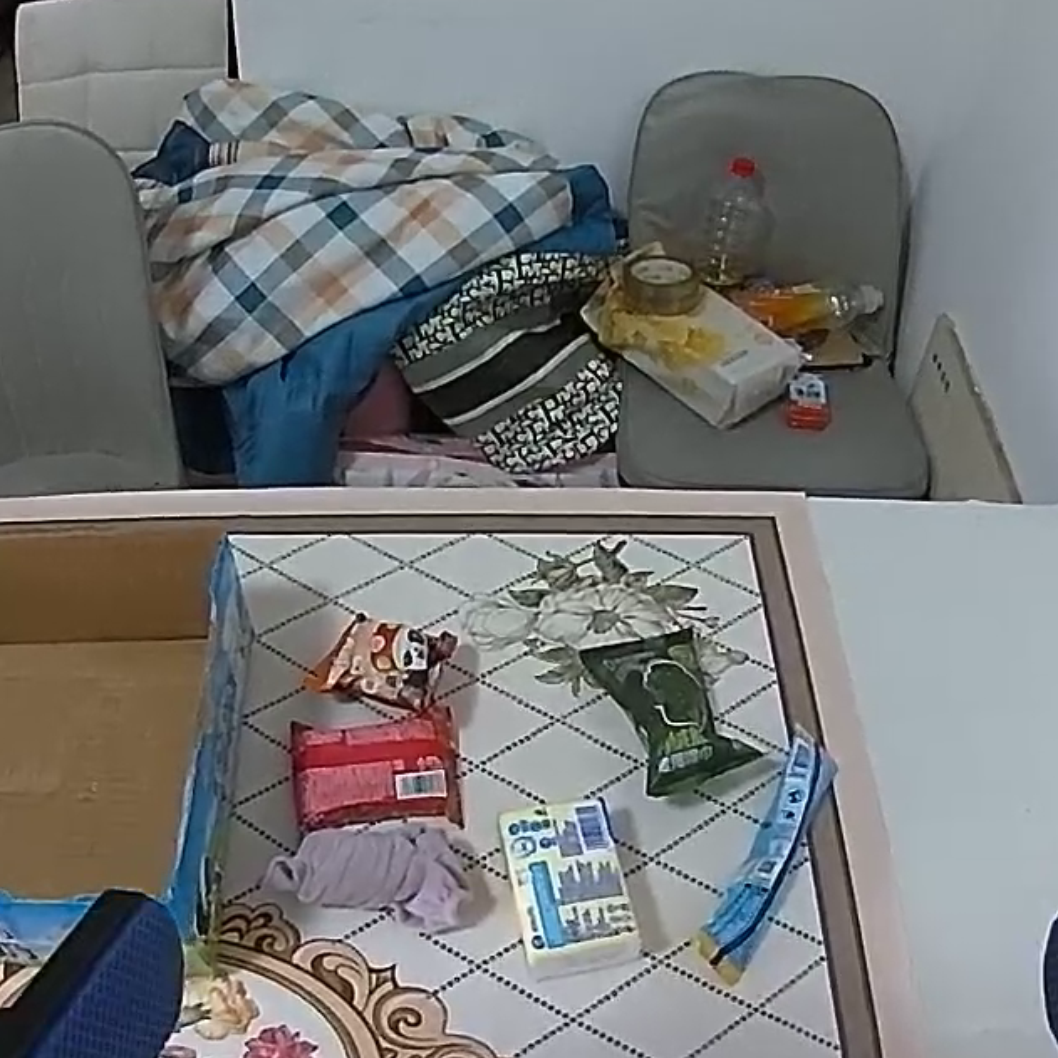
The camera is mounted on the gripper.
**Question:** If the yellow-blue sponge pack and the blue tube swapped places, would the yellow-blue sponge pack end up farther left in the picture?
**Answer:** no

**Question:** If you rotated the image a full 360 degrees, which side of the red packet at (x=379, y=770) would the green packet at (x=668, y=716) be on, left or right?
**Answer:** right

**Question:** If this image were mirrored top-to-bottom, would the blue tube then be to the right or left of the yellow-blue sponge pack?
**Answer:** right

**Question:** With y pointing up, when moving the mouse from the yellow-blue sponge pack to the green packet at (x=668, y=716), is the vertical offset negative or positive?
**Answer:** positive

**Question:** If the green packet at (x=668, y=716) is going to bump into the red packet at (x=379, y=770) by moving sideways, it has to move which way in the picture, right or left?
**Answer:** left

